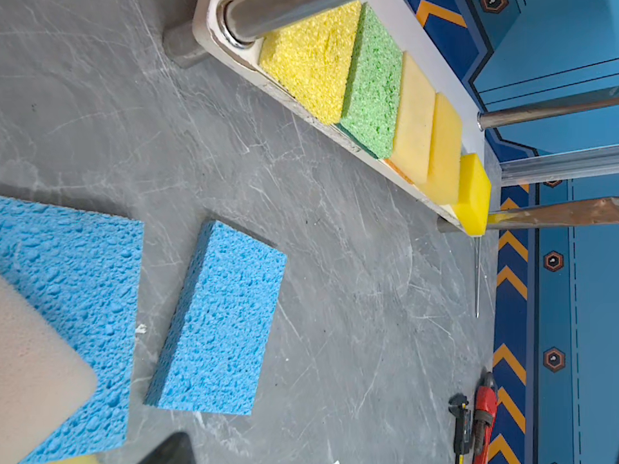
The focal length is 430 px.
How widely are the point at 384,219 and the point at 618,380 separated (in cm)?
57.9

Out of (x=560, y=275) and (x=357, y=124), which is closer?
(x=357, y=124)

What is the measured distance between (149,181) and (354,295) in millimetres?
245

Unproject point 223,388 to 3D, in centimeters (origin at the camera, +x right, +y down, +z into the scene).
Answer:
(-5.7, 10.5, 34.3)

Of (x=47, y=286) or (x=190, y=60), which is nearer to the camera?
(x=47, y=286)

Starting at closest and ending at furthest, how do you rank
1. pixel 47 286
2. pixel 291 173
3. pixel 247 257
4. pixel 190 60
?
pixel 47 286 → pixel 190 60 → pixel 247 257 → pixel 291 173

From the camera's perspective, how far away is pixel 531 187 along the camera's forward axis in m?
0.955

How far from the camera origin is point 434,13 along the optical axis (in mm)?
677

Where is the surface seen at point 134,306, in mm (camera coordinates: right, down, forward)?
(-98, 40, 287)

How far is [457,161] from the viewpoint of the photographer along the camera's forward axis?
0.503m

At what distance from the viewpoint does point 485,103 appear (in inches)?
32.73

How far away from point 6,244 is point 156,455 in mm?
202

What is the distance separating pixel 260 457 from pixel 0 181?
0.851 ft

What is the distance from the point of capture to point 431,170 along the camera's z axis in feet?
1.510

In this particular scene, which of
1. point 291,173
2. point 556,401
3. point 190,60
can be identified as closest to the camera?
point 190,60

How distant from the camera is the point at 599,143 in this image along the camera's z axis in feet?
2.736

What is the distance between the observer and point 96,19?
30.5 cm

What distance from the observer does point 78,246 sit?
27.5cm

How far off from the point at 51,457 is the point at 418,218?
0.473 m

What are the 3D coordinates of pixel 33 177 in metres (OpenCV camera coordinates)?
(-0.146, -0.029, 0.279)

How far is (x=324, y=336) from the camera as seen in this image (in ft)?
1.469

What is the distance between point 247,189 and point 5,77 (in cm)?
16.5

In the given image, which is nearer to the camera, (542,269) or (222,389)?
(222,389)
